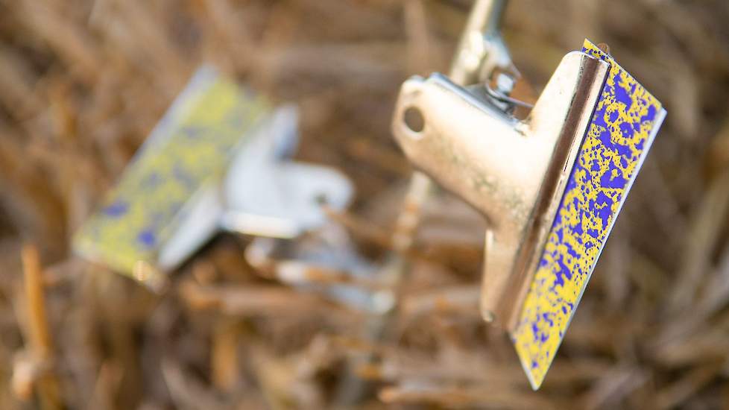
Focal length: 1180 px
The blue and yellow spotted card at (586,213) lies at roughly 27.8 cm from the camera.
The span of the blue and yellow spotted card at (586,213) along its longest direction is 7.6 cm.
